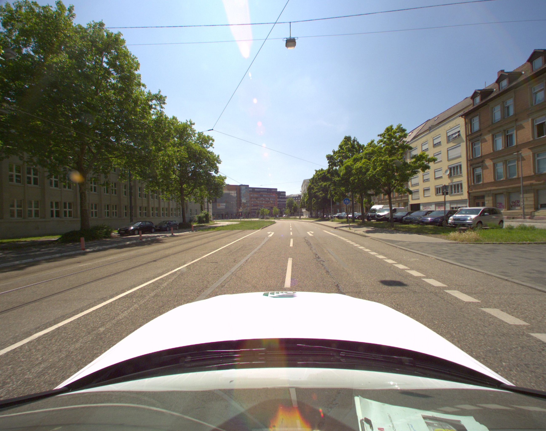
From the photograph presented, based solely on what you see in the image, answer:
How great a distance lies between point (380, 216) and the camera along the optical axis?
26845 millimetres

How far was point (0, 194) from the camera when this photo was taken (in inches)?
762

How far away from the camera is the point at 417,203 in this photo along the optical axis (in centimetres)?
4027

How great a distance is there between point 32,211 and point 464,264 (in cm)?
3705

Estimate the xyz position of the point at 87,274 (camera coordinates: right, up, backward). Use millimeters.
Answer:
(-5270, -1664, -5675)

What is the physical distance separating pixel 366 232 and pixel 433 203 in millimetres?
29530

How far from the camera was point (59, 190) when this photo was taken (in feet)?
79.8

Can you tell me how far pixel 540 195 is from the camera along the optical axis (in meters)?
21.0

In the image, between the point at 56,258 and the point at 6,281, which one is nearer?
the point at 6,281

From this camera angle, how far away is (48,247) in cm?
1388

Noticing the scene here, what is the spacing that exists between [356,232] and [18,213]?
32.9 meters

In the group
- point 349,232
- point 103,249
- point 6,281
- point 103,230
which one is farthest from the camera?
point 103,230

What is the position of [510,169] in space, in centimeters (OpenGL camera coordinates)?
(2715, 512, -2374)

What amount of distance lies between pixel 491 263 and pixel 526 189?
87.1 ft

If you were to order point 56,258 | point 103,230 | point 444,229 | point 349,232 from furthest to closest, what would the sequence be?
point 103,230, point 349,232, point 444,229, point 56,258

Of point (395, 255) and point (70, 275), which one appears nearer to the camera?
point (70, 275)

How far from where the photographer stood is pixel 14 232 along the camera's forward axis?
786 inches

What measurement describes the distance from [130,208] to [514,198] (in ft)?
176

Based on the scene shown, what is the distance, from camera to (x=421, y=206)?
39.6 meters

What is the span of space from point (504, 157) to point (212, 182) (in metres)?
39.2

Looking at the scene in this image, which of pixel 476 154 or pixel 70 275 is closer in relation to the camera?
pixel 70 275

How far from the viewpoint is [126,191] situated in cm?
3432

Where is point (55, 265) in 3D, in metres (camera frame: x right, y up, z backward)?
(-7.69, -1.76, -7.11)
